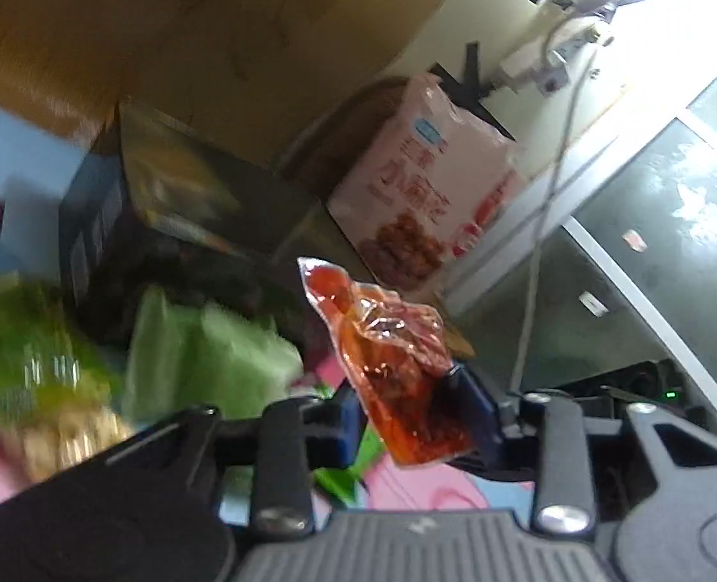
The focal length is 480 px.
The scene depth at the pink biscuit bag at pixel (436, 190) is 487 millimetres.
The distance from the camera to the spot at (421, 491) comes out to 332 millimetres.
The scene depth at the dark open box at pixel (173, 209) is 207 millimetres.
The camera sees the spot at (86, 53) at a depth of 297 millimetres.
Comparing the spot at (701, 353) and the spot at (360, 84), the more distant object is the spot at (701, 353).
